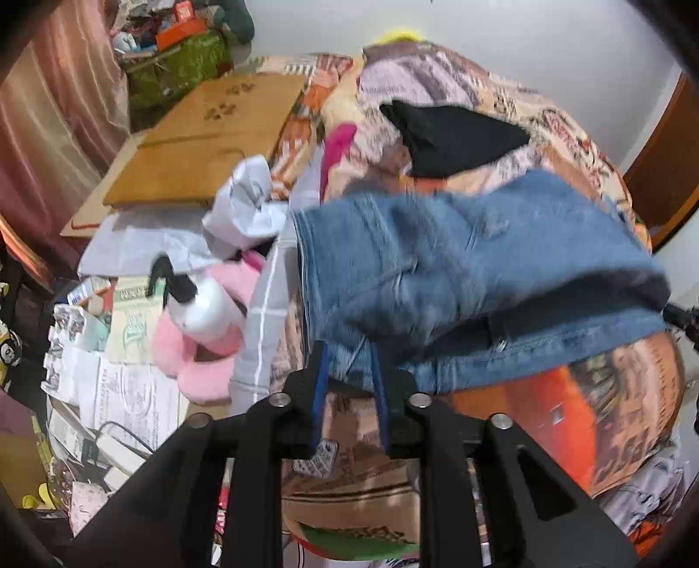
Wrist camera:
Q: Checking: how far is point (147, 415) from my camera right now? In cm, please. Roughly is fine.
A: 27cm.
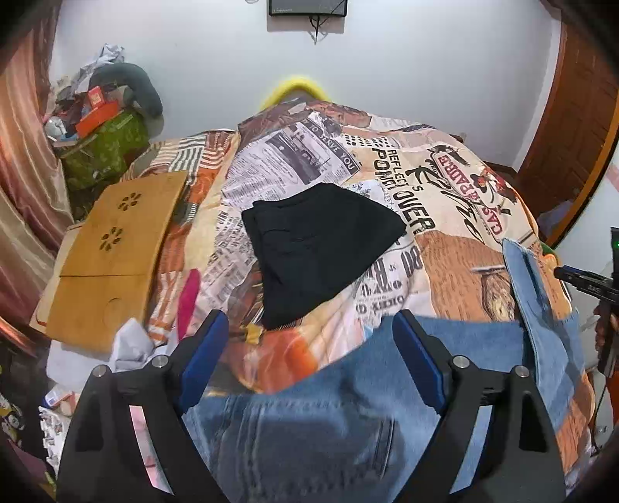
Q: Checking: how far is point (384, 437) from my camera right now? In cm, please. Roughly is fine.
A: 16cm.
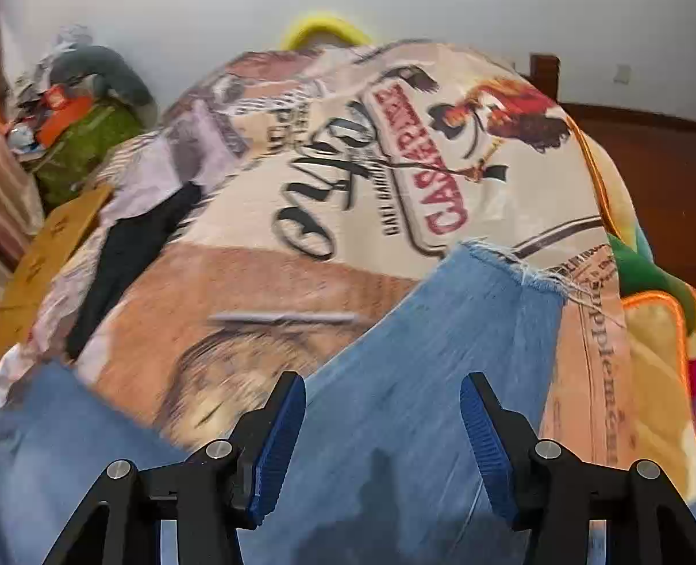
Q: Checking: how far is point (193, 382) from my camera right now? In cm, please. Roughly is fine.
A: 22cm.
